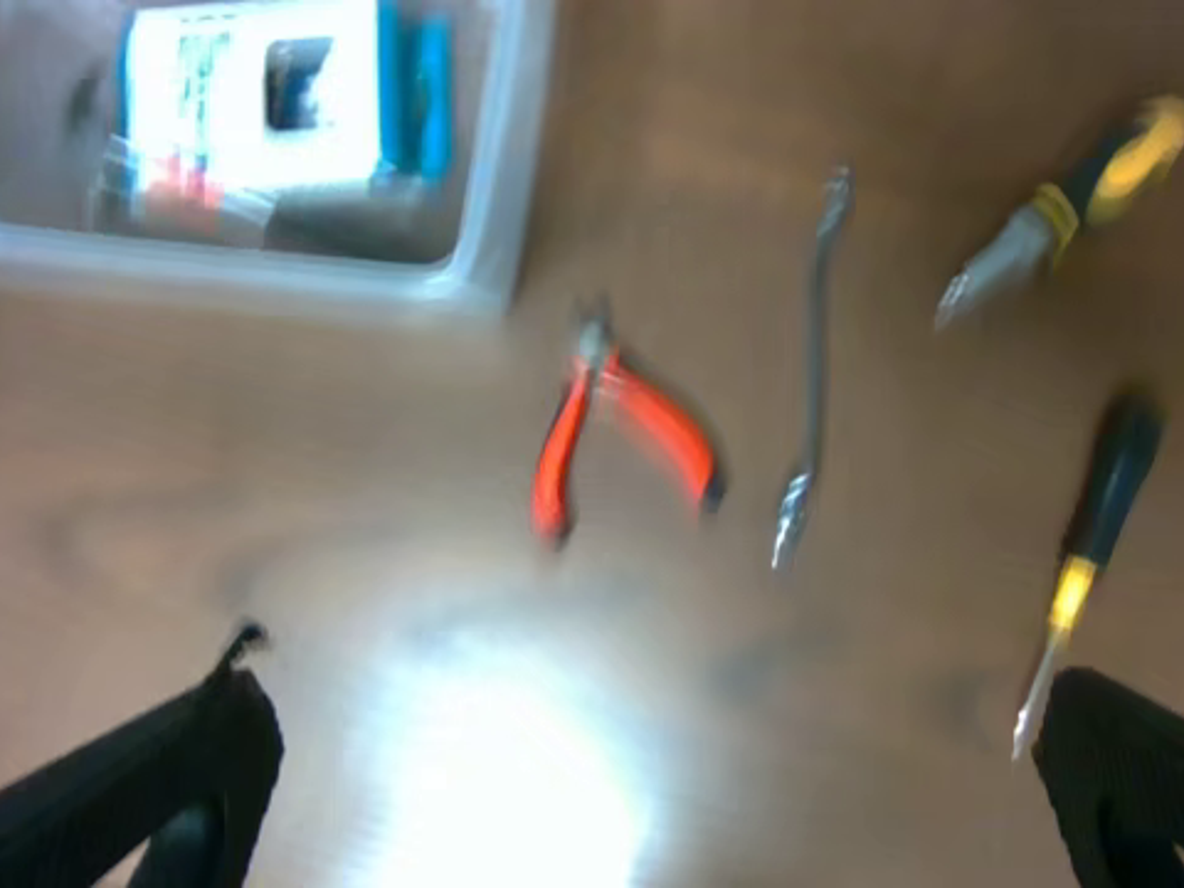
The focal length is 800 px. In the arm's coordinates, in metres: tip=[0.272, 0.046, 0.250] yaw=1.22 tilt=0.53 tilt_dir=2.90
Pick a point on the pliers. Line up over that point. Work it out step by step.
Pliers: pixel (600, 373)
Going straight down, the gripper lands at: (693, 579)
Offset right in the image ≈ -0.042 m
Offset up in the image ≈ 0.092 m
Image right, in the arm's axes = (cos(yaw), sin(yaw)) = (cos(1.22), sin(1.22)) = (0.344, 0.939)
Image up, in the arm's axes = (-sin(yaw), cos(yaw)) = (-0.939, 0.344)
Move = offset right · image right + offset up · image up = -0.042 · (0.344, 0.939) + 0.092 · (-0.939, 0.344) = (-0.101, -0.008) m
Target = tip + move = (0.272, 0.046) + (-0.101, -0.008) = (0.171, 0.038) m
Distance to move = √((-0.101)² + (-0.008)²) = 0.101 m
Already lined up (within 0.02 m)? 0.101 ≥ 0.02, so no
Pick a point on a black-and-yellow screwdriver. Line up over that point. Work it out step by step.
Black-and-yellow screwdriver: pixel (1133, 420)
Going straight down, the gripper lands at: (693, 579)
Offset right in the image ≈ 0.183 m
Offset up in the image ≈ 0.068 m
Image right, in the arm's axes = (cos(yaw), sin(yaw)) = (cos(1.22), sin(1.22)) = (0.344, 0.939)
Image up, in the arm's axes = (-sin(yaw), cos(yaw)) = (-0.939, 0.344)
Move = offset right · image right + offset up · image up = 0.183 · (0.344, 0.939) + 0.068 · (-0.939, 0.344) = (-0.001, 0.195) m
Target = tip + move = (0.272, 0.046) + (-0.001, 0.195) = (0.271, 0.241) m
Distance to move = √((-0.001)² + 0.195²) = 0.195 m
Already lined up (within 0.02 m)? 0.195 ≥ 0.02, so no
